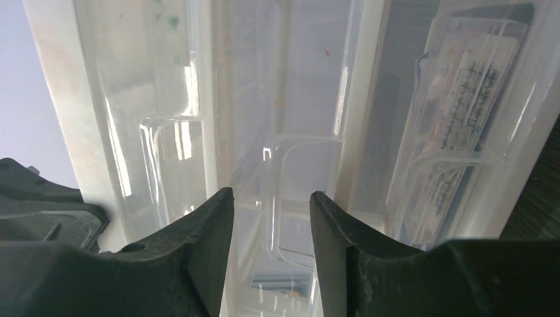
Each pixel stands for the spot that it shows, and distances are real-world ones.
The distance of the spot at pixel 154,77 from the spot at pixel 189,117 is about 0.032 metres.
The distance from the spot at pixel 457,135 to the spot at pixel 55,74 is 0.224 metres.
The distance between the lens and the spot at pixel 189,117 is 0.163 metres.
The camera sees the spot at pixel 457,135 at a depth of 0.176 metres.
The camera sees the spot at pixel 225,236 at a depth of 0.124 metres.
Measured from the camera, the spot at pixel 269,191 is 0.185 metres away.
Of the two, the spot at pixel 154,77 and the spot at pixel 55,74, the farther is the spot at pixel 154,77.
